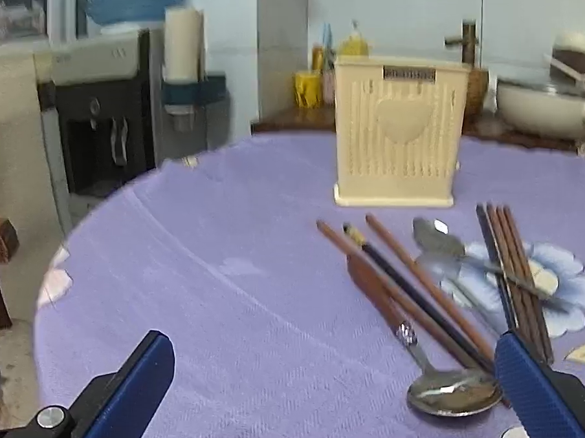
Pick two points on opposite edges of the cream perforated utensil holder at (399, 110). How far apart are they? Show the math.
Actual size ≈ 13.2 cm
Edges: (336, 131), (461, 132)
Apparent size = √((461 − 336)² + (132 − 131)²) = 125 px
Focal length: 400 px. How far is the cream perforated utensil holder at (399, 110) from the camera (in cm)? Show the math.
Depth = focal length × actual size ÷ apparent size = 400 × 13.2 ÷ 125 = 42.2 cm
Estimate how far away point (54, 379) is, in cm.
17.5
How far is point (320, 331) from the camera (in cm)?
23.6
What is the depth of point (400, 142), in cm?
40.3
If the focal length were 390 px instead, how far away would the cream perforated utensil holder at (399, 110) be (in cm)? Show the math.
Depth = focal length × actual size ÷ apparent size = 390 × 13.2 ÷ 125 = 41.2 cm
